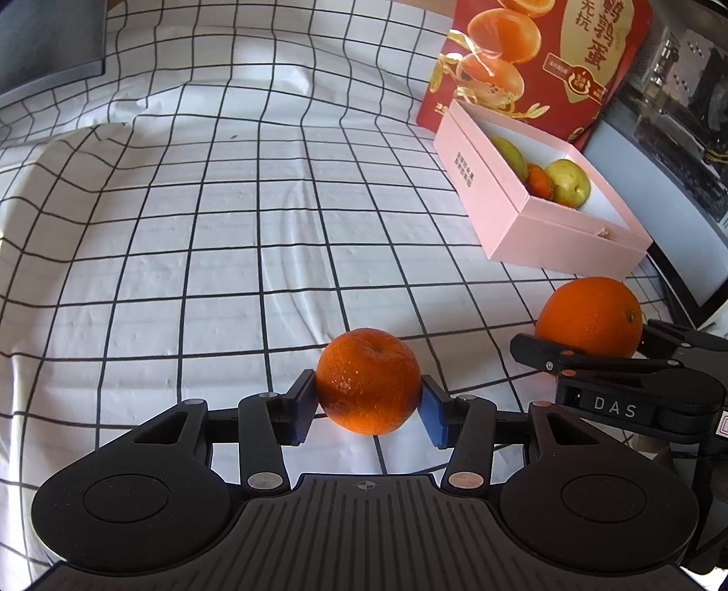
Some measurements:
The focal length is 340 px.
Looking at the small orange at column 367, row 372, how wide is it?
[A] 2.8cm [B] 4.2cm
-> B
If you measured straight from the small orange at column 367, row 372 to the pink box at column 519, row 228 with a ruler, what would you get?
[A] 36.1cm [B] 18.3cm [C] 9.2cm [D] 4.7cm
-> B
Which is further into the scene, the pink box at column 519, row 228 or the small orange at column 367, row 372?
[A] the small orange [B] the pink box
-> B
